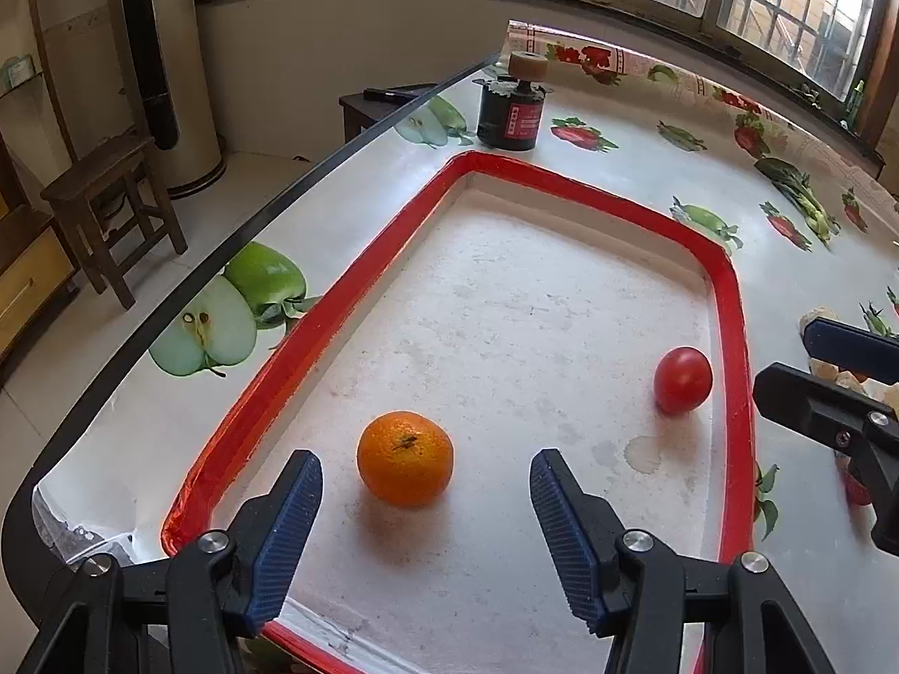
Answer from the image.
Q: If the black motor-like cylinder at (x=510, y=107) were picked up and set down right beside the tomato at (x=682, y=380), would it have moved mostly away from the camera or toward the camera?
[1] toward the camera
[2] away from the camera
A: 1
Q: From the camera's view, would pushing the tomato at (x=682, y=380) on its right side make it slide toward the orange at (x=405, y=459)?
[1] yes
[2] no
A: 1
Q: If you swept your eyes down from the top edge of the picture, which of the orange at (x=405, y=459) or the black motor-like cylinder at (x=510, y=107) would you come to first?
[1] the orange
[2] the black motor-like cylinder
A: 2
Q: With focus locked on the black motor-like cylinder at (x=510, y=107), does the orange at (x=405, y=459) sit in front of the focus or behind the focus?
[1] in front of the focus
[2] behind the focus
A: 1
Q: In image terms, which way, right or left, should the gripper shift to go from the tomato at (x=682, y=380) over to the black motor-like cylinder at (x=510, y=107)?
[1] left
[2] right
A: 1
